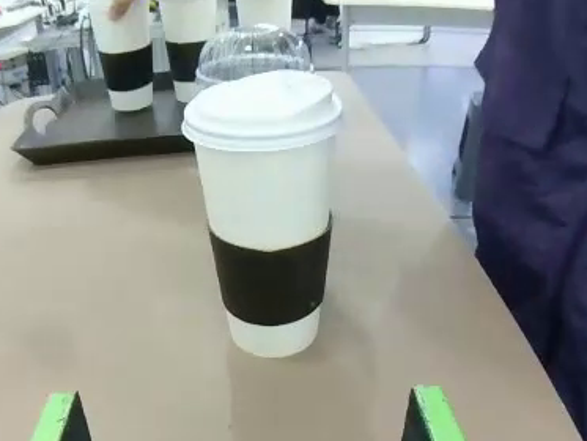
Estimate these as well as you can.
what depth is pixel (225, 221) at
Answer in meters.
0.315 m.
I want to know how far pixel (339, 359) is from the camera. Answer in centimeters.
36.4 cm.
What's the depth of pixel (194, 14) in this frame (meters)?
0.735 m.
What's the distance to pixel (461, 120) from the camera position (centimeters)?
320.9 cm.
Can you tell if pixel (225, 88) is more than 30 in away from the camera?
No.
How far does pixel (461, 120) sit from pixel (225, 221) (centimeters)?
312.5 cm.
